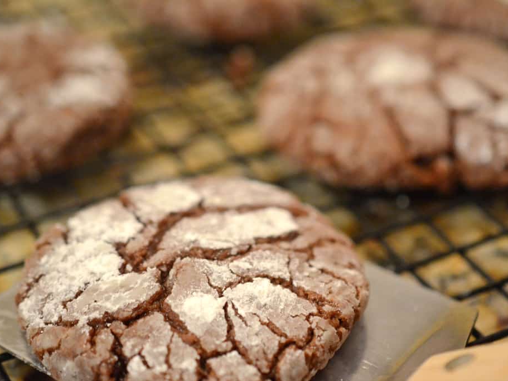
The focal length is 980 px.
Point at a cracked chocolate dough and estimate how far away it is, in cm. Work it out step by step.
Pixel: (193, 295)
Edges: (19, 306), (367, 284)
Size in the image = √((367 − 19)² + (306 − 284)²) = 349 px
Real size ≈ 6.3 cm
Distance = focal length × real size ÷ size in the image = 980 × 6.3 ÷ 349 = 17.7 cm
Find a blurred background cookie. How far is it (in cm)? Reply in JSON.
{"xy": [404, 109], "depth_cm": 23.8}
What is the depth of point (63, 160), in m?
0.240
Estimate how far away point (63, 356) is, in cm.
16.9
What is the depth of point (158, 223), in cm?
19.3
